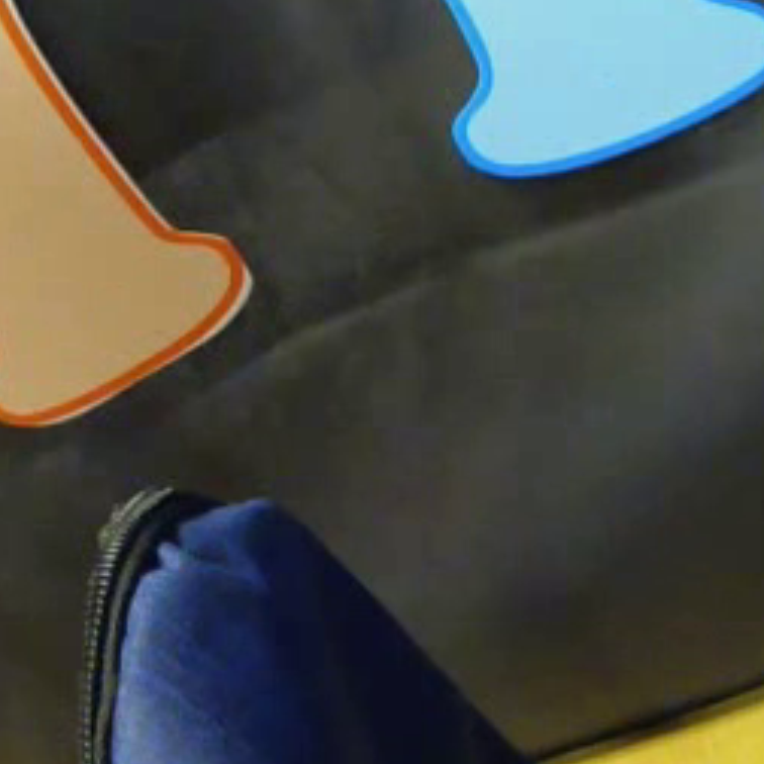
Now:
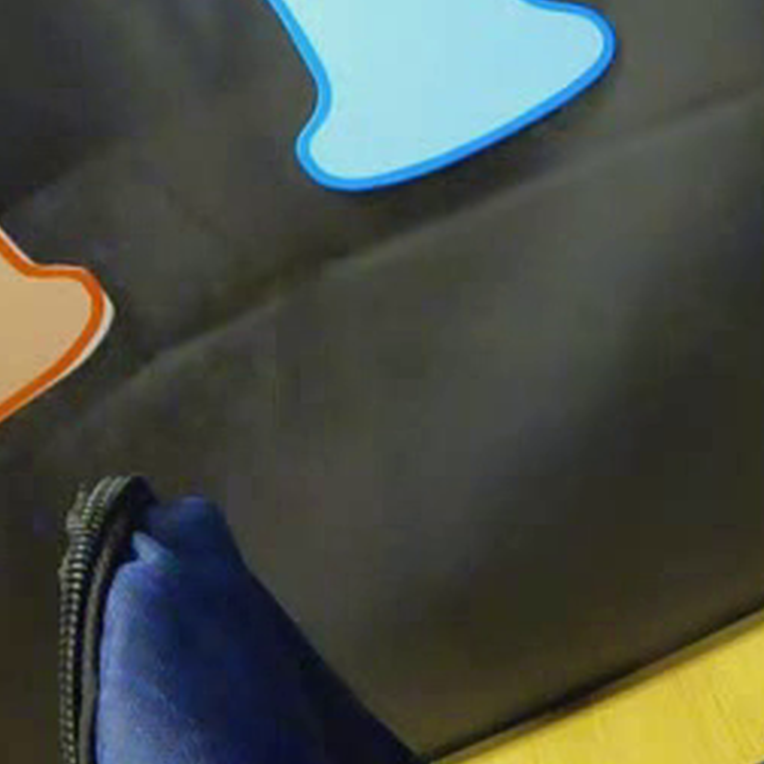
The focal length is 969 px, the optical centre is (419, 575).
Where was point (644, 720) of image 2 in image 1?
[757, 741]
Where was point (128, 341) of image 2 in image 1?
[266, 314]
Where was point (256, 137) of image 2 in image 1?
[410, 116]
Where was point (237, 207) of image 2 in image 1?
[387, 186]
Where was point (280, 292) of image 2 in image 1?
[425, 276]
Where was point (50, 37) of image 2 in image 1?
[201, 1]
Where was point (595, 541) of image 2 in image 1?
[726, 556]
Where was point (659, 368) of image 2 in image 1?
out of view
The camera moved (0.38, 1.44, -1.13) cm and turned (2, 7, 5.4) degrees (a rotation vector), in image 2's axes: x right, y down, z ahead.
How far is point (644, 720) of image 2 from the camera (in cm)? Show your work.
In image 1: (757, 741)
Lens distortion: too large to triangulate
Depth by eye ~ 51.7 cm
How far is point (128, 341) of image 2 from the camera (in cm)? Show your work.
In image 1: (266, 314)
Lens distortion: too large to triangulate
Depth by eye ~ 41.3 cm
